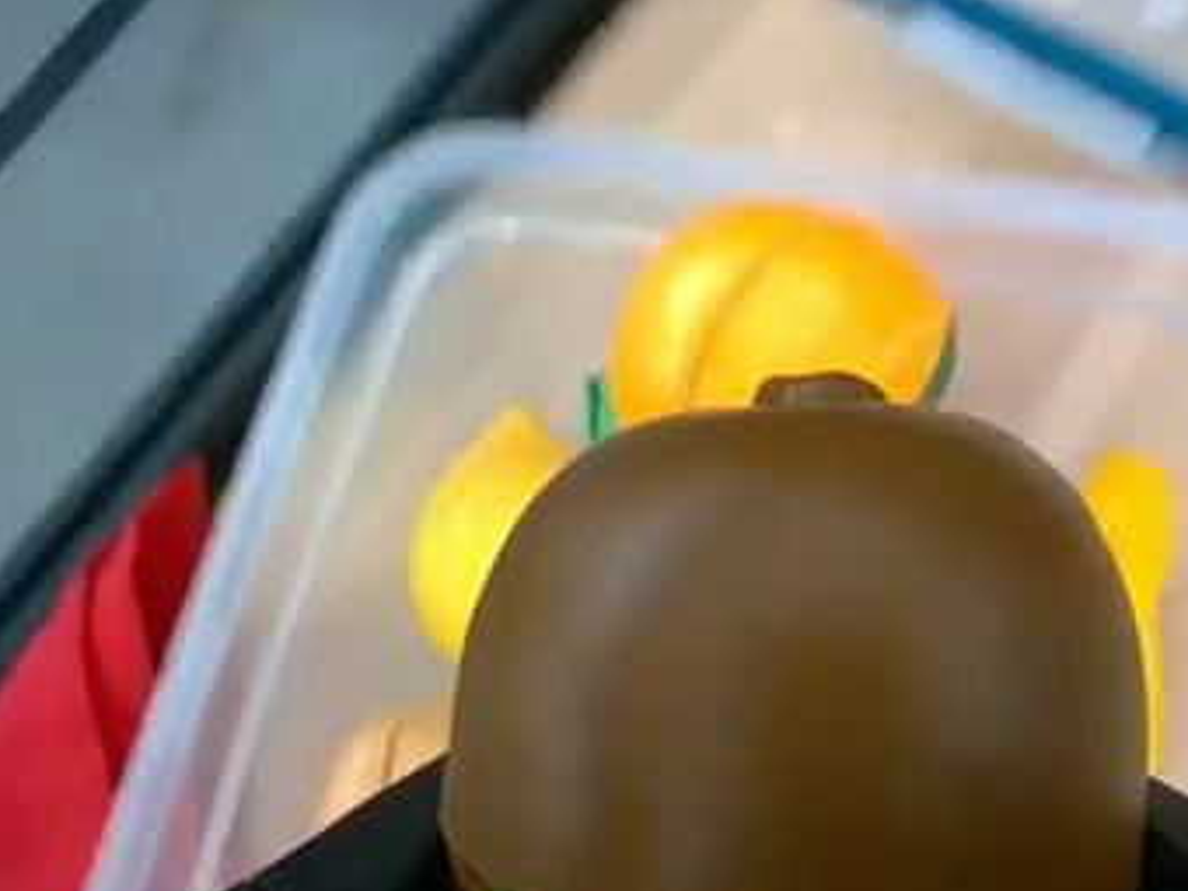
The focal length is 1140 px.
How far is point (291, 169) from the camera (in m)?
1.34
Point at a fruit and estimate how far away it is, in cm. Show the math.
Location: (487, 490)
Opposite edges: (420, 616), (535, 412)
Apparent size = sqrt((535 - 420)**2 + (616 - 412)**2) = 234 px
Physical size ~ 4.6 cm
Distance from the camera = focal length * physical size / apparent size = 1140 * 4.6 / 234 = 22.4 cm
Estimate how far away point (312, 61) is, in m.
1.39
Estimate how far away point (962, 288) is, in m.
0.26
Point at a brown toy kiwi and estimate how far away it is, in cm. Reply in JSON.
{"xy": [794, 773], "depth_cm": 6.3}
